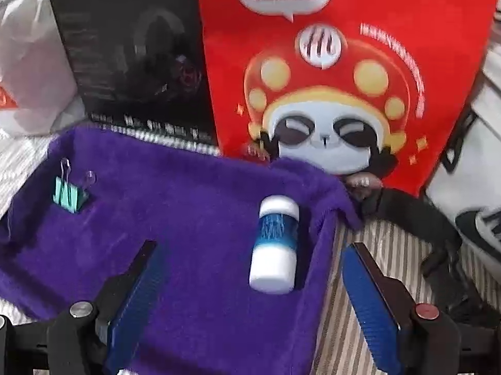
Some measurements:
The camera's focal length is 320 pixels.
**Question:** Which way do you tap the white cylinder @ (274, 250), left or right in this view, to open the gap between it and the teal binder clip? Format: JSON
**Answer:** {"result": "right"}

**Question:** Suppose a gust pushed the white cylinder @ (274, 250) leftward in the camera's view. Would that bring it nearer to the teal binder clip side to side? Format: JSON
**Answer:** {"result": "yes"}

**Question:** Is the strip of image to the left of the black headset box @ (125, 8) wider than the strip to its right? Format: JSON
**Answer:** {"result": "no"}

